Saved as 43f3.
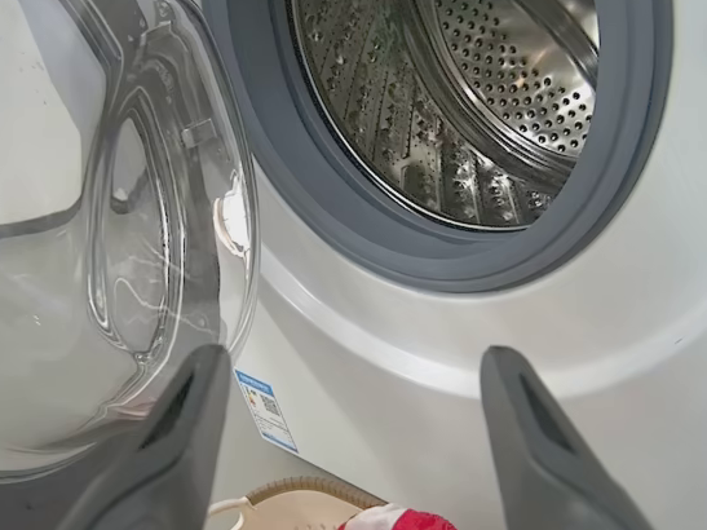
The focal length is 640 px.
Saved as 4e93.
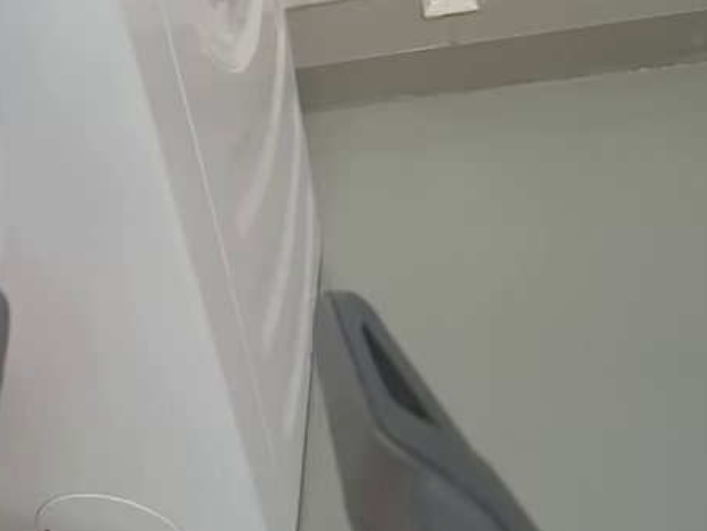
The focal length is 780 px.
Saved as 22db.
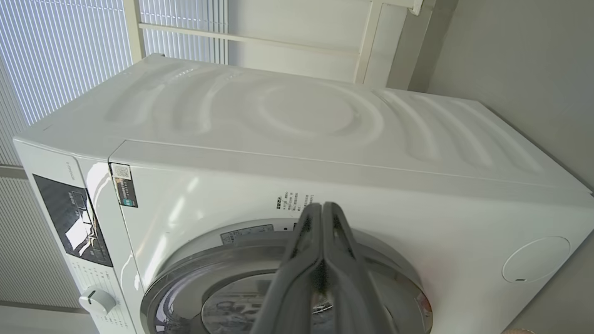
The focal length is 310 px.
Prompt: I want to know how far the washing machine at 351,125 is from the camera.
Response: 535 mm

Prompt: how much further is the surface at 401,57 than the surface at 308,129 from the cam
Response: 635 mm

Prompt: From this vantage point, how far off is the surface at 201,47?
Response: 1197 mm

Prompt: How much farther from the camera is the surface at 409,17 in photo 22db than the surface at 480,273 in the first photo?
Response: 657 mm

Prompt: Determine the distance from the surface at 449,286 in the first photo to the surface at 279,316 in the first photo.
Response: 202 mm

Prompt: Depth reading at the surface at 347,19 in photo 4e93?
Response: 1200 mm

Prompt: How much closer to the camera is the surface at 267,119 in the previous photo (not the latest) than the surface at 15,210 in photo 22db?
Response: 1055 mm

